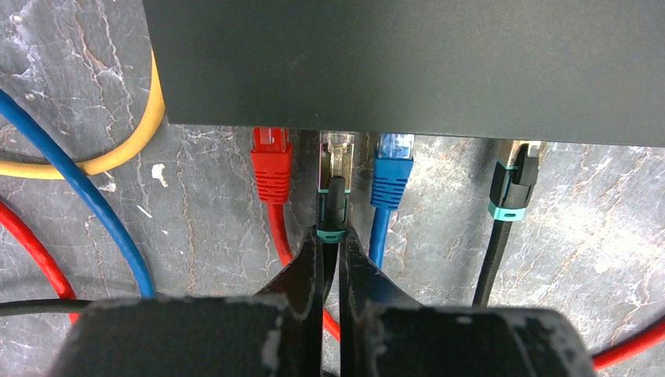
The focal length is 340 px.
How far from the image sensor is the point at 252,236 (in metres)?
0.16

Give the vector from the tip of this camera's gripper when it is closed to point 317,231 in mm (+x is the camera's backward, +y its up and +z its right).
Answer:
(19, 2, -6)

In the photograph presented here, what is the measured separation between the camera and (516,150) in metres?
0.11

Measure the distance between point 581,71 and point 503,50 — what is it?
0.02 metres

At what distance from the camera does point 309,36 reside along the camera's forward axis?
94mm

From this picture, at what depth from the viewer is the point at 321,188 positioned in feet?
0.40

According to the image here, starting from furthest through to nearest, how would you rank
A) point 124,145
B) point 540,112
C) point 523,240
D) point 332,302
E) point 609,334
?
point 609,334
point 523,240
point 124,145
point 540,112
point 332,302

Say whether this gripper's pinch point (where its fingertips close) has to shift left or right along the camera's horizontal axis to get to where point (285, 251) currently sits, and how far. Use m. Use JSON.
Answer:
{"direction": "left", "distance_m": 0.021}

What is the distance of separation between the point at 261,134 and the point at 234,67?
24 mm

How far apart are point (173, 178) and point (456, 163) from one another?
11.6cm

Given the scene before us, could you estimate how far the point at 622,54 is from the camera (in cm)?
9.3

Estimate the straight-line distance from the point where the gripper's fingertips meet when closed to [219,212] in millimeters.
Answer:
51

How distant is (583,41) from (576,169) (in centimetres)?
5.9

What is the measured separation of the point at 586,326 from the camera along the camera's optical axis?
6.98 inches

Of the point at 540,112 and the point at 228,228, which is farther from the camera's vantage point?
the point at 228,228

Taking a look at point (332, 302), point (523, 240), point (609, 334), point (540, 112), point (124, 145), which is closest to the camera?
point (332, 302)

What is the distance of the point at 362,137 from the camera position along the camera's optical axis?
0.13 meters

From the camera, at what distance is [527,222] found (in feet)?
0.48

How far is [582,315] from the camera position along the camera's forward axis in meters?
0.17

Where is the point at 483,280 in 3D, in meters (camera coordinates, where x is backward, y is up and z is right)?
(-0.146, -0.039, 0.063)

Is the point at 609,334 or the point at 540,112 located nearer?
the point at 540,112

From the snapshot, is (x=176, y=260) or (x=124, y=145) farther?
(x=176, y=260)

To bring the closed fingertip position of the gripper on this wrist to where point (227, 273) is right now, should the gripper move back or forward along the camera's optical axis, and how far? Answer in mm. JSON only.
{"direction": "forward", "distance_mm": 18}

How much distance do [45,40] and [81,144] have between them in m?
0.04

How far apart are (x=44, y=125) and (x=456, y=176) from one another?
0.17m

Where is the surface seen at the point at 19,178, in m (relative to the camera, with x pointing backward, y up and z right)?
(-0.145, 0.005, -0.137)

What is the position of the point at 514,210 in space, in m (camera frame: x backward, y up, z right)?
(-0.124, -0.008, 0.065)
